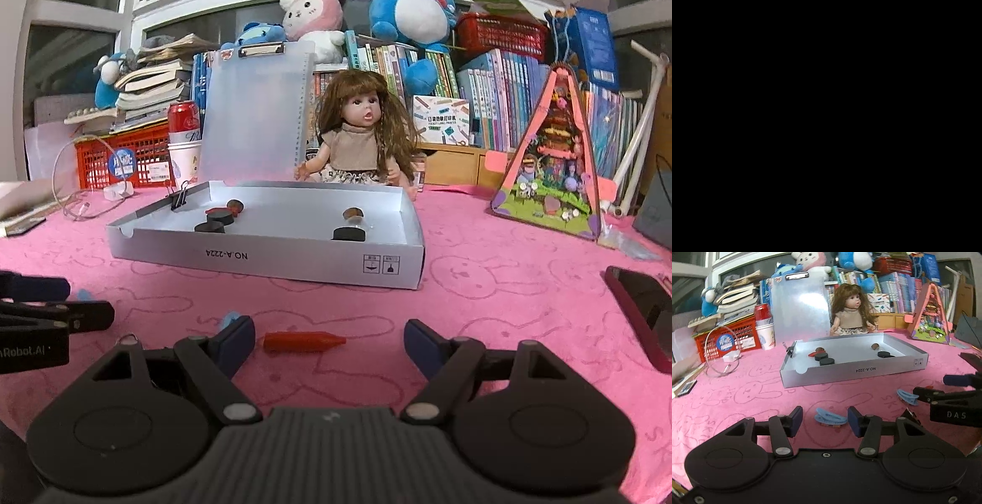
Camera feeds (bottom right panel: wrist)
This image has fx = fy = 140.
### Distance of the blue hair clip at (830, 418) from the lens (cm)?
17.0

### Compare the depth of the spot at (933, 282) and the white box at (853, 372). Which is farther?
spot at (933, 282)

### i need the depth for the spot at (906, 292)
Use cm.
61.1

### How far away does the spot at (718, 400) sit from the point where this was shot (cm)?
22.8

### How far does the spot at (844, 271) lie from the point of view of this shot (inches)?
22.7

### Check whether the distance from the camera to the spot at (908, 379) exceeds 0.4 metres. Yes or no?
no

